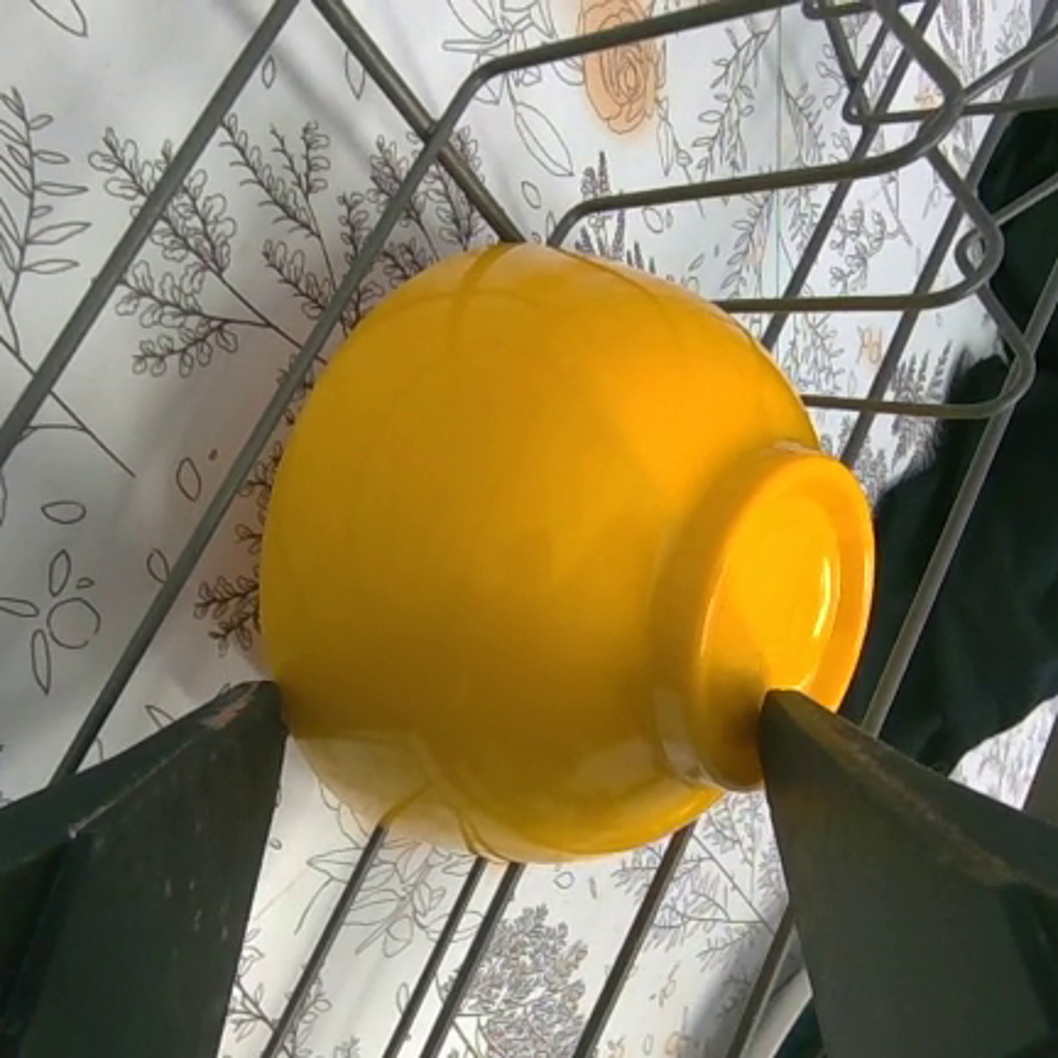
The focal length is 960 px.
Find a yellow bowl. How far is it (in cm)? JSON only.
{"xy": [564, 532], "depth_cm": 11.8}
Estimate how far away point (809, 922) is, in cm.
12.3
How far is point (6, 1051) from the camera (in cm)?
7.2
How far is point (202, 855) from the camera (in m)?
0.113
